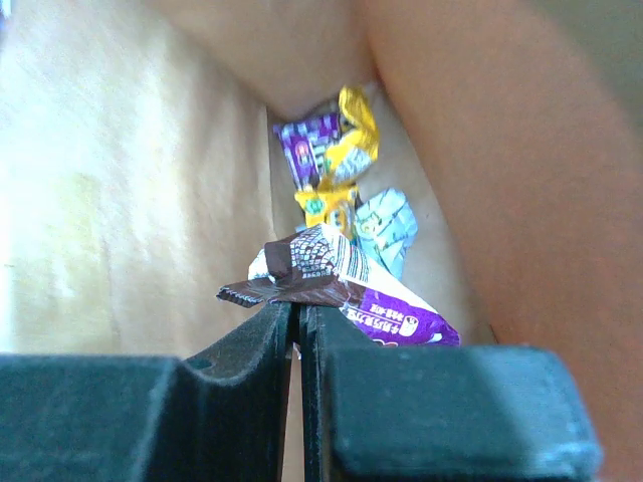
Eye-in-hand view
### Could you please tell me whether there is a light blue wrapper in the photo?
Yes, there is a crumpled light blue wrapper in the photo.

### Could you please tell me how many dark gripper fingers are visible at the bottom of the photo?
Two gripper fingers

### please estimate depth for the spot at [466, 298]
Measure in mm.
342 millimetres

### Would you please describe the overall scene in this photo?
A dark gripper is holding a packet with brown, white and purple areas above what looks like the inside of a brown cardboard box. Below it lie several small wrapped items in purple, yellow and light blue. Plain brown surfaces surround them on the left and right.

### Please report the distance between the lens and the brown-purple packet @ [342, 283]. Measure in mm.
125 millimetres

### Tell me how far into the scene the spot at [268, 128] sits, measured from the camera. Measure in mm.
383 millimetres

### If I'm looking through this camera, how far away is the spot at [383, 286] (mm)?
136 millimetres

